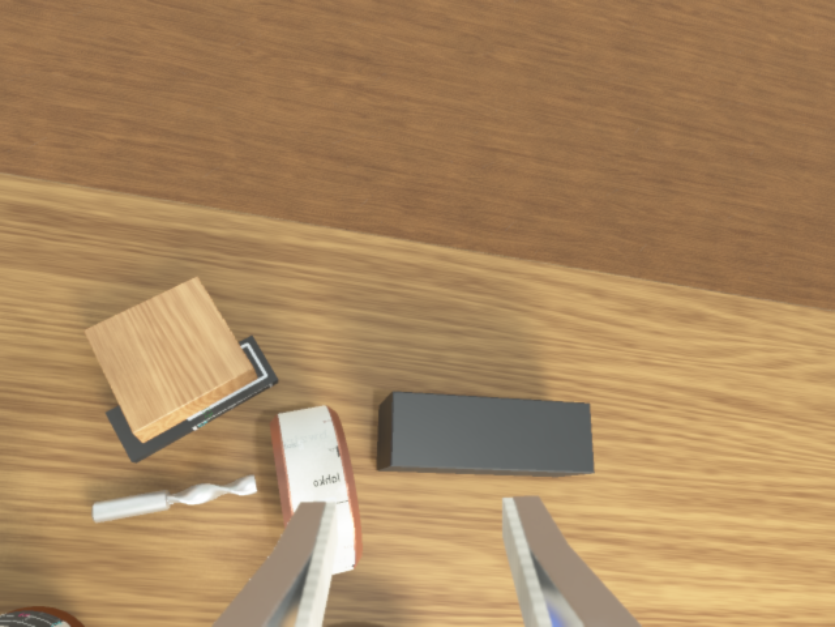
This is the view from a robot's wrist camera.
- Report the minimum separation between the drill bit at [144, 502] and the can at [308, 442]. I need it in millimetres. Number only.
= 13
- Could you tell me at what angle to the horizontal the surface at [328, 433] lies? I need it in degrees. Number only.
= 36
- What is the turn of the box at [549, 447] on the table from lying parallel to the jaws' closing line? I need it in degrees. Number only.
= 3
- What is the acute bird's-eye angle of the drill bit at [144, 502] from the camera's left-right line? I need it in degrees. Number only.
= 11
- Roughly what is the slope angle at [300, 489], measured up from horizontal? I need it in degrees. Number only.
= 2
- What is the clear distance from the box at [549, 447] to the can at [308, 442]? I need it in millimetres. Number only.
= 23
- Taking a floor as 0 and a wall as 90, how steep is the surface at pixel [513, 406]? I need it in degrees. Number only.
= 1
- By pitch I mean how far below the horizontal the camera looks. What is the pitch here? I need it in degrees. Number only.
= 69
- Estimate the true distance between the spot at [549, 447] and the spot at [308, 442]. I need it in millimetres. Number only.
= 139
